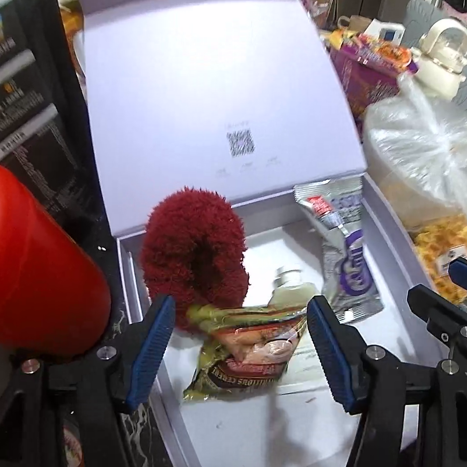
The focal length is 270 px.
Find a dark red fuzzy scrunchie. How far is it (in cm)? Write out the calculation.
Position in the image: (193, 245)
Opposite edges: (144, 275), (243, 234)
Span in the image = sqrt((243 - 144)**2 + (275 - 234)**2) = 107 px
Actual span ~ 6.9 cm
Distance = focal length * actual span / span in the image = 270 * 6.9 / 107 = 17.4 cm
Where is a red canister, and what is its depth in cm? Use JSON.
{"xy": [11, 279], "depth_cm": 10.0}
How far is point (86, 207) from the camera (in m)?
0.229
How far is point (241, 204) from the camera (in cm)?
20.4
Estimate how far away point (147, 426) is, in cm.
16.9
